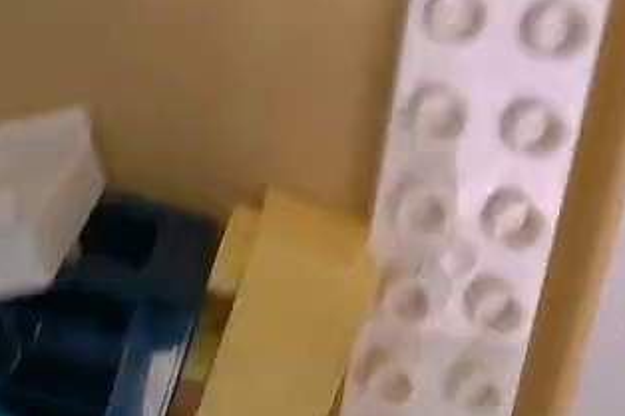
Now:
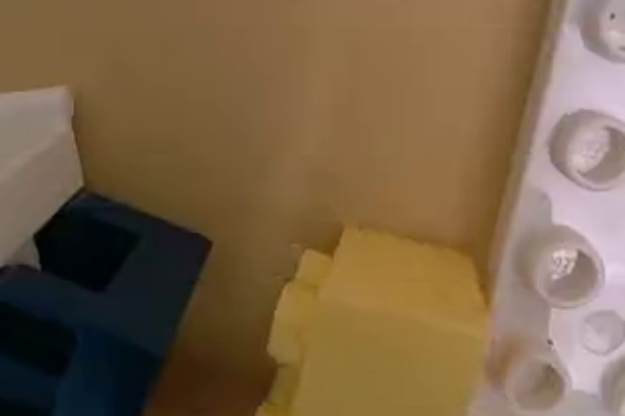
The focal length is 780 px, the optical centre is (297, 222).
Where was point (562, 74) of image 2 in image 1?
[410, 59]
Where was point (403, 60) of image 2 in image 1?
[288, 52]
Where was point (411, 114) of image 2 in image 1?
[297, 95]
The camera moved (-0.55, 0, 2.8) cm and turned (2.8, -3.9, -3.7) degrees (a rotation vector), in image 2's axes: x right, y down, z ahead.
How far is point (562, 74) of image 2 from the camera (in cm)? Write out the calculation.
Same point in image 1: (410, 59)
Lens distortion: small
Corrected for the turn = (410, 59) rotated by (-2.8, 3.9, 3.7) degrees = (473, 106)
Parallax in x = 473 - 562 = -89 px
Pixels from centre = 473 - 297 = 176 px
Depth = (focal length · move right - pixels from centre · move ahead) / parallax = (780 · (-0.55) - 176 · 2.8) / (-89) = (-429 - 492.8) / (-89) = -921.8 / (-89) = 10.4 cm
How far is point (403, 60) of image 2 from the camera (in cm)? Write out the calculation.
Same point in image 1: (288, 52)
Lens distortion: small
Corrected for the turn = (288, 52) rotated by (-2.8, 3.9, 3.7) degrees = (351, 93)
Parallax in x = 351 - 403 = -52 px
Pixels from centre = 351 - 297 = 54 px
Depth = (focal length · move right - pixels from centre · move ahead) / parallax = (780 · (-0.55) - 54 · 2.8) / (-52) = (-429 - 151.2) / (-52) = -580.2 / (-52) = 11.2 cm
